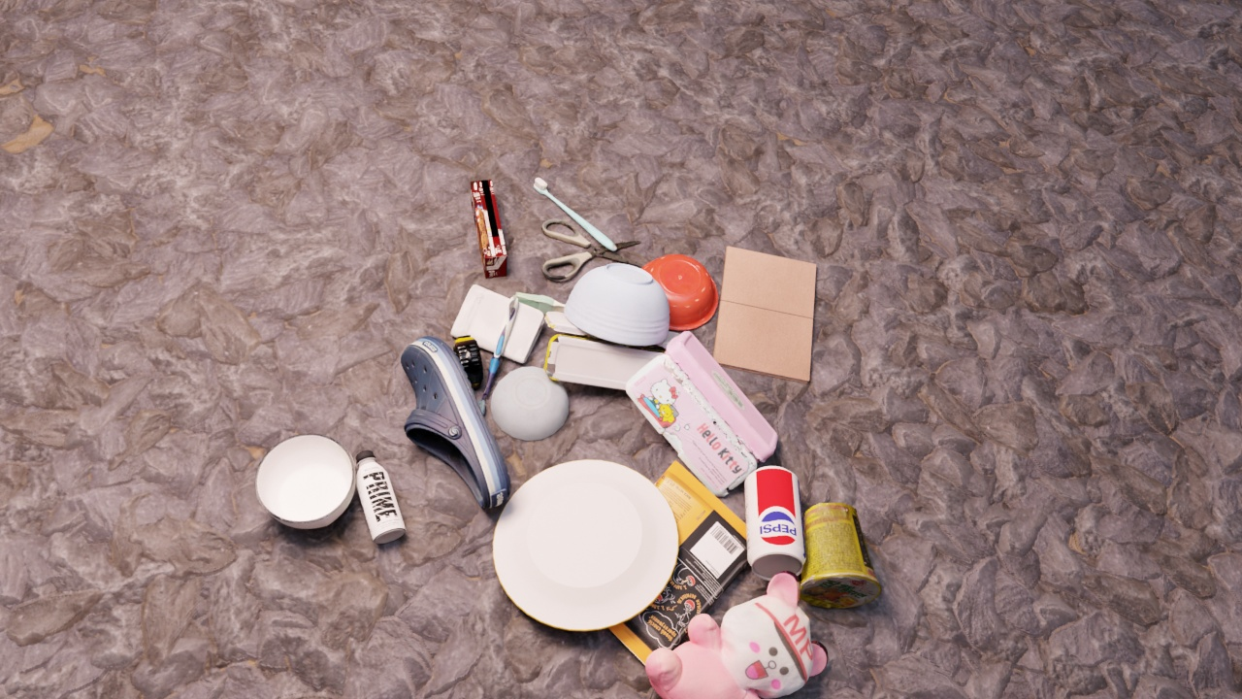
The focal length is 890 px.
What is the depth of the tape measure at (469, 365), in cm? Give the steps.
Endpoints: (455, 338), (480, 388)
Actual size ≈ 7.5 cm
Size in pixels = √((480 − 455)² + (388 − 338)²) = 56 px
Distance = focal length × actual size ÷ size in pixels = 890 × 7.5 ÷ 56 = 119.2 cm
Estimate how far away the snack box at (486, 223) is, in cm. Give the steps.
Endpoints: (481, 180), (498, 276)
Actual size ≈ 14.4 cm
Size in pixels = √((498 − 481)² + (276 − 180)²) = 97 px
Distance = focal length × actual size ÷ size in pixels = 890 × 14.4 ÷ 97 = 132.1 cm
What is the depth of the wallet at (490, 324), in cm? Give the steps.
Endpoints: (460, 306), (536, 340)
Actual size ≈ 11.7 cm
Size in pixels = √((536 − 460)² + (340 − 306)²) = 83 px
Distance = focal length × actual size ÷ size in pixels = 890 × 11.7 ÷ 83 = 125.5 cm
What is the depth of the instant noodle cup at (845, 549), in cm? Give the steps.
Endpoints: (840, 503), (840, 608)
Actual size ≈ 13.2 cm
Size in pixels = 608 − 503 = 105 px
Distance = focal length × actual size ÷ size in pixels = 890 × 13.2 ÷ 105 = 111.9 cm
